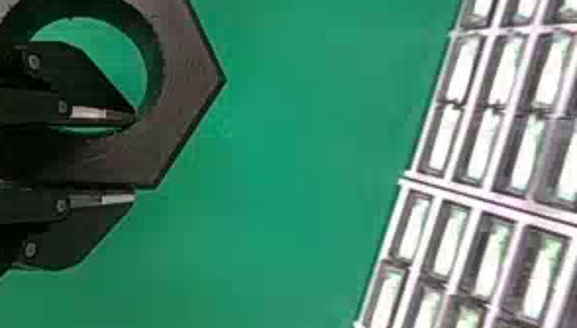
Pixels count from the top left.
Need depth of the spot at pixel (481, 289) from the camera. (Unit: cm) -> 35.6 centimeters
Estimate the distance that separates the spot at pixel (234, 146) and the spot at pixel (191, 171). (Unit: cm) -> 4.0 centimeters
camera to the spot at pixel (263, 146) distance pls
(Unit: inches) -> 14.1 inches
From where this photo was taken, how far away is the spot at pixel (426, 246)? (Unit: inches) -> 16.1 inches
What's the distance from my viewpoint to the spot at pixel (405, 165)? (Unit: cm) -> 45.3 centimeters
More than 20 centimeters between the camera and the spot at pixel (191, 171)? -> yes
